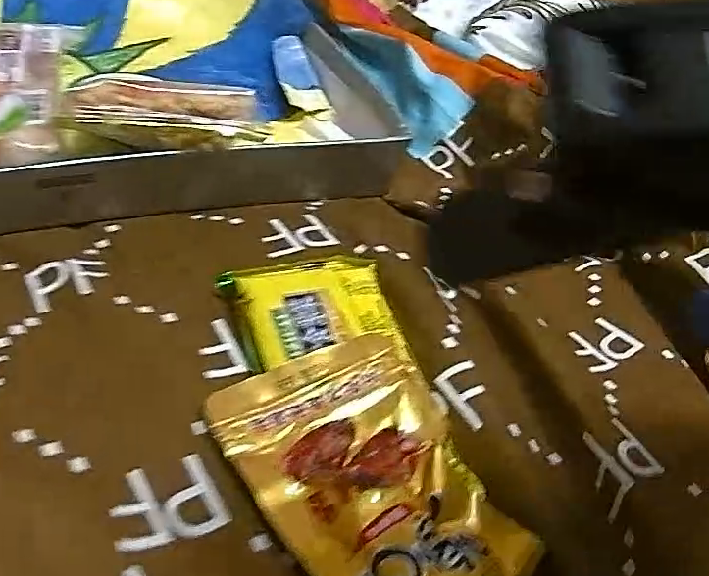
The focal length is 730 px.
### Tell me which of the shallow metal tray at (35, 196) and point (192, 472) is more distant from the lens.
That's the shallow metal tray at (35, 196).

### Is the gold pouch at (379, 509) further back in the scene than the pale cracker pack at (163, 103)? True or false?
false

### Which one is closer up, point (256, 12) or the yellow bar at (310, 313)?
The yellow bar at (310, 313) is in front.

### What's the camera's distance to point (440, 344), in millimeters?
252 mm, roughly.

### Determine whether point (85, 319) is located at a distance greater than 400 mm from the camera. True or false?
false

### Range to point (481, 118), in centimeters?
It's about 39 cm away.

